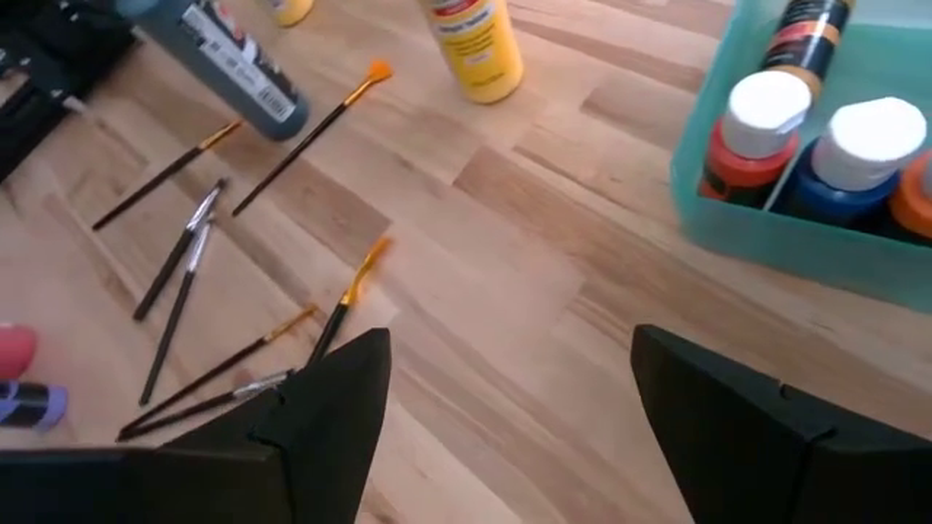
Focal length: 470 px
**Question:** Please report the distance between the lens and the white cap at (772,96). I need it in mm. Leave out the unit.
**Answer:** 177

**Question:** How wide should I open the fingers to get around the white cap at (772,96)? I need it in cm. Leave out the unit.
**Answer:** 2.6

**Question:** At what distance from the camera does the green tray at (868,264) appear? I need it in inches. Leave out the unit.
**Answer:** 7.8

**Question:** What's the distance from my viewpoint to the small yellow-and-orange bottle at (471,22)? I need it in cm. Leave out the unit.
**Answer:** 27.9

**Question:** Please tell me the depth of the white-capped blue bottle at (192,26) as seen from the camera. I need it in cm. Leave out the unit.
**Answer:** 29.8

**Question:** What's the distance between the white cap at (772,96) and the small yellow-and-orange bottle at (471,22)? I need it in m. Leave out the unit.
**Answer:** 0.173

